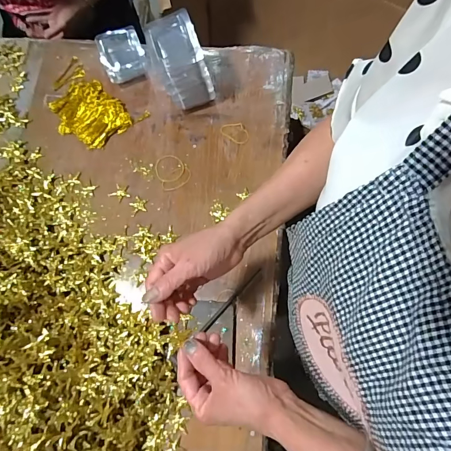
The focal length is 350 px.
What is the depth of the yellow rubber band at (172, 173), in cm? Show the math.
Endpoints: (162, 156), (181, 187)
Physical span ≈ 6.7 cm
Span in pixels = √((181 − 162)² + (187 − 156)²) = 36 px
Depth = focal length × physical span ÷ span in pixels = 350 × 6.7 ÷ 36 = 65.1 cm
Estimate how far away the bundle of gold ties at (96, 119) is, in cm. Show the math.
Endpoints: (72, 82), (120, 134)
Physical span ≈ 13.8 cm
Span in pixels = √((120 − 72)² + (134 − 82)²) = 71 px
Depth = focal length × physical span ÷ span in pixels = 350 × 13.8 ÷ 71 = 68.0 cm
